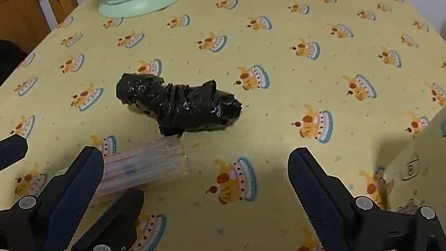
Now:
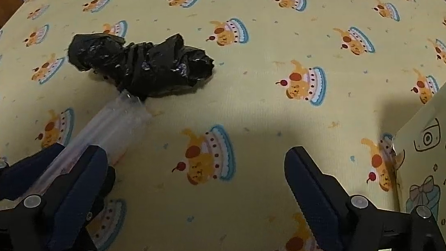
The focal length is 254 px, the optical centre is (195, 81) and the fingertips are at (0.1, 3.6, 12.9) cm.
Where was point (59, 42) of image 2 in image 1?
[96, 73]
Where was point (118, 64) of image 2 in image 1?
[162, 103]
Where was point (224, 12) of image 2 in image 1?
[248, 59]
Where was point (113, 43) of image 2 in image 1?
[159, 85]
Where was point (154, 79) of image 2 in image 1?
[193, 118]
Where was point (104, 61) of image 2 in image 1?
[150, 99]
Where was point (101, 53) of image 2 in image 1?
[149, 92]
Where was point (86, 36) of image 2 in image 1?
[134, 76]
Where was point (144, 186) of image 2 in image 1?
[182, 204]
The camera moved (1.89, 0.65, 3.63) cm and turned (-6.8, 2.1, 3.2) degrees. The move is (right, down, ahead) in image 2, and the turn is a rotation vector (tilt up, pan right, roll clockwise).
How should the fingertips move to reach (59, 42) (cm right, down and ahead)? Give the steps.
Match in image 1: (96, 73)
Lens distortion: too large to triangulate
Estimated depth ≈ 25.6 cm
Right of the camera ≈ -15.5 cm
Down from the camera ≈ -4.4 cm
From the fingertips = (right, down, depth) − fingertips = (-15.5, -4.4, 25.6) − (0.1, 3.6, 12.9) = (-15.6, -8.0, 12.7) cm
Between the fingers? no
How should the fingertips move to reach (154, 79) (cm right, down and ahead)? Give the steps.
Match in image 1: (193, 118)
Lens distortion: small
With the camera's turn undone = (193, 118) rotated by (6.8, -2.1, -3.2) degrees = (185, 88)
Disparity in x = 185 − 154 = 31 px
Pixels from centre = 185 − 195 = -10 px
Depth = (focal length × move right − pixels from centre × move ahead) ÷ disparity = (254 × 1.89 − (-10) × 3.63) ÷ 31 = (480.06 − (-36.3)) ÷ 31 = 516.36 ÷ 31 = 16.7 cm
Right of the camera = (x − centre x) × depth ÷ focal length = (154 − 195) × 16.7 ÷ 254 = -2.7 cm
Down from the camera = (y − centre y) × depth ÷ focal length = (79 − 81) × 16.7 ÷ 254 = -0.1 cm
From the fingertips = (right, down, depth) − fingertips = (-2.7, -0.1, 16.7) − (0.1, 3.6, 12.9) = (-2.8, -3.7, 3.8) cm
Between the fingers? no
